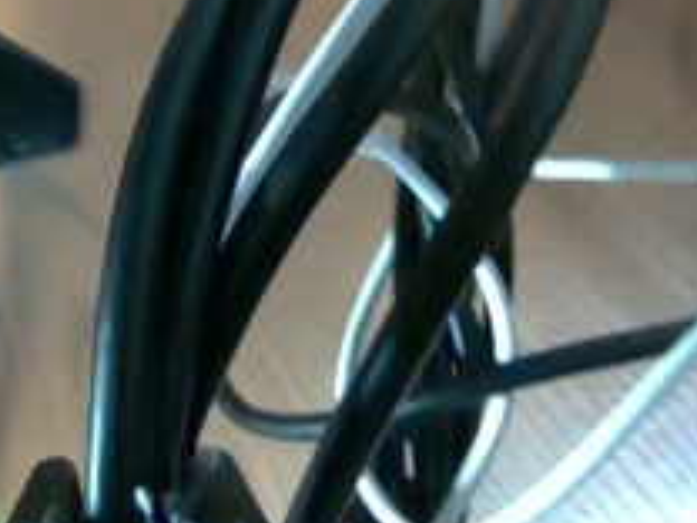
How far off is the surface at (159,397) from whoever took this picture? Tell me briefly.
The camera is 0.088 metres from the surface at (159,397).
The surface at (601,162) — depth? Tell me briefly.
Looks like 0.268 metres.
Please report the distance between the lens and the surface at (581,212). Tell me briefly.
Maybe 0.272 metres.
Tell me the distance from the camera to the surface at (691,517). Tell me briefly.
Maybe 0.246 metres.
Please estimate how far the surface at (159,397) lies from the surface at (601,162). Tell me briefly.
Looks like 0.197 metres.
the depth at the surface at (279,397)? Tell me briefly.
Approximately 0.337 metres.
